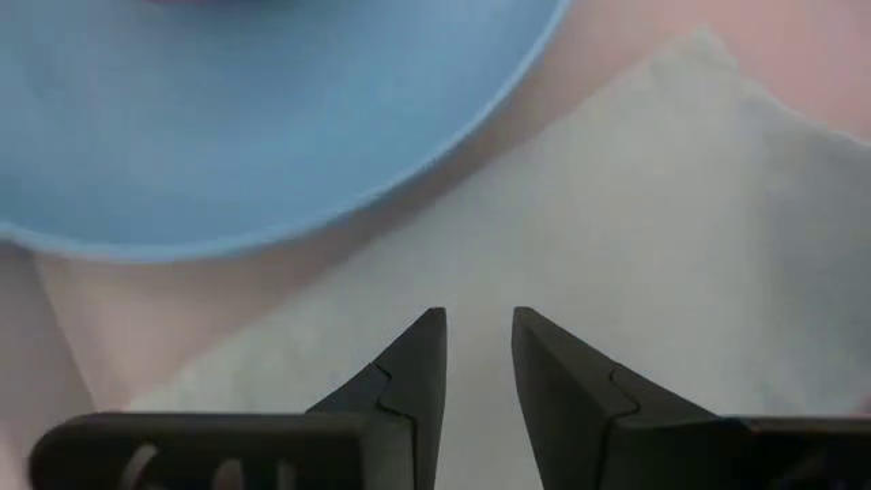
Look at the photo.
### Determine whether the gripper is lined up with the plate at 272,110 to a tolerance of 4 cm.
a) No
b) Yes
a

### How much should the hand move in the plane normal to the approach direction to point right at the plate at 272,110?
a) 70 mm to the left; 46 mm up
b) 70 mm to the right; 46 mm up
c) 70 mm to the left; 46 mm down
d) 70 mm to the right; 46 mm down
a

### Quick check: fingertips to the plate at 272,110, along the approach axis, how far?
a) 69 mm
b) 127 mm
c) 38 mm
a

